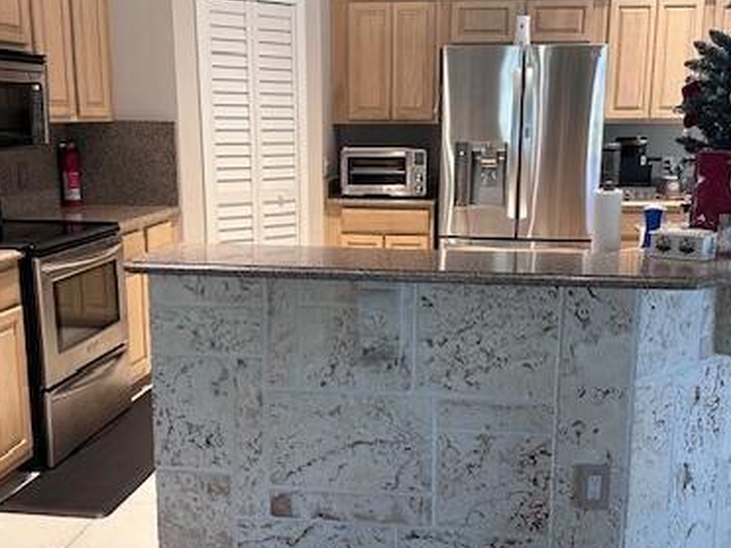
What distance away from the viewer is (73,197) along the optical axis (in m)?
4.75

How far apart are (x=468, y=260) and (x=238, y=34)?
2.97 meters

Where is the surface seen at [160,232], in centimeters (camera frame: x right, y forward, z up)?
(-109, 454, 22)

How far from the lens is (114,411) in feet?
13.2

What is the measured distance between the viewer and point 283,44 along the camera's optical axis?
4977 millimetres

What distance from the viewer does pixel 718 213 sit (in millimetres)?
2516

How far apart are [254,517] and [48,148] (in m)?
3.02

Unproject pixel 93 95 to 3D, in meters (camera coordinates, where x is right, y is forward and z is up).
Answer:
(-1.43, 4.53, 0.94)

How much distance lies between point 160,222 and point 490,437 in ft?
9.07

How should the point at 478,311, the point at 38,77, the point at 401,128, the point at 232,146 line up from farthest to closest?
the point at 401,128, the point at 232,146, the point at 38,77, the point at 478,311

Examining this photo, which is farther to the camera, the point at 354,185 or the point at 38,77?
the point at 354,185

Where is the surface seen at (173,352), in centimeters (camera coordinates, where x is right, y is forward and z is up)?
(-53, 238, -22)

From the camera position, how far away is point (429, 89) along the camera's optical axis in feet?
18.0

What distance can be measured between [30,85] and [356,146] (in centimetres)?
248

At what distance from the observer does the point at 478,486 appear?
2313mm

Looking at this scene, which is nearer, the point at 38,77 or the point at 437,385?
the point at 437,385

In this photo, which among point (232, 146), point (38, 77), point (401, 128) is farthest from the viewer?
point (401, 128)

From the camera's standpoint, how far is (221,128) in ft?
15.9

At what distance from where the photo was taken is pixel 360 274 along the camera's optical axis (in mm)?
2169

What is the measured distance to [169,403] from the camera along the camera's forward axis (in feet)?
7.88

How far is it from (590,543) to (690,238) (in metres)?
0.88

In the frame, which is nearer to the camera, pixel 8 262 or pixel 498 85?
pixel 8 262

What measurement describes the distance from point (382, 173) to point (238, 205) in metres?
0.99
